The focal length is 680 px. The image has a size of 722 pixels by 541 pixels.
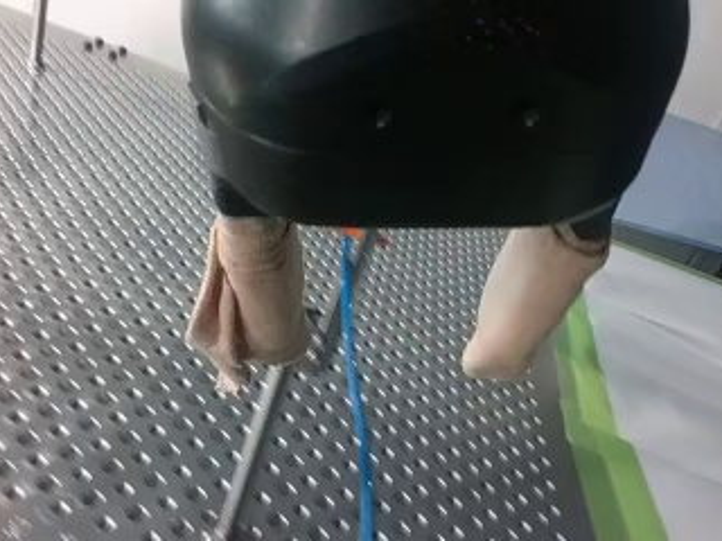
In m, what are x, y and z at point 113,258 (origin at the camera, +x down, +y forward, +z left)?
(-0.008, 0.463, 0.167)

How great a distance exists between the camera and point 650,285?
0.775m

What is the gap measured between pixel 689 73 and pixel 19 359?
1.449 meters

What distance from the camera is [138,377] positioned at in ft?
1.212

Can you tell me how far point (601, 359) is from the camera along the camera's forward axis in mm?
572

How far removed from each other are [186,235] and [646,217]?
2.060ft

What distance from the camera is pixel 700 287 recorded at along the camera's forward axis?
2.739ft

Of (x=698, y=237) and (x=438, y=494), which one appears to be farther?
(x=698, y=237)

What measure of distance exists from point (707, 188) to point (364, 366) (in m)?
0.795

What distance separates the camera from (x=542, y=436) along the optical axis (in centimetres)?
44.7

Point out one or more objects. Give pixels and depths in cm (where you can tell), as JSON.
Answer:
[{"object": "thin metal post", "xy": [249, 449], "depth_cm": 27.1}, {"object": "blue cable", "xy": [362, 474]}]

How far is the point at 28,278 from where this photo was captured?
0.411 metres

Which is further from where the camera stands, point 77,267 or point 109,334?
point 77,267

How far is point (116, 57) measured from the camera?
0.823m

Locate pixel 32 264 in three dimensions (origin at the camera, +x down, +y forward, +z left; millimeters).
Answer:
(-3, 425, 203)

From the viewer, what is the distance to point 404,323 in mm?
512

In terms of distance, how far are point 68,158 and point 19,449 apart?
0.318m

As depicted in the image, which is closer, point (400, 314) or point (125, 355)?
point (125, 355)
